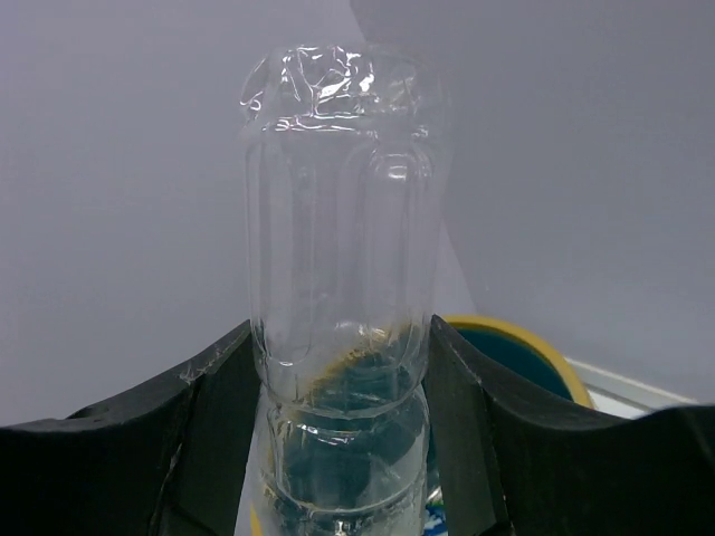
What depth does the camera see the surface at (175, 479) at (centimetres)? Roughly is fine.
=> 8
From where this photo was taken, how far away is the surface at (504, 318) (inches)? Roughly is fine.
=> 29
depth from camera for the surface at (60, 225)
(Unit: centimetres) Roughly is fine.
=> 41
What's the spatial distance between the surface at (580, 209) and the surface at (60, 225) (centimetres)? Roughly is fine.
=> 54
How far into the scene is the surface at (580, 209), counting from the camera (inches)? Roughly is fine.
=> 20
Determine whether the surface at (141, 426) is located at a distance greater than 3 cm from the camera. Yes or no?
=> Yes.
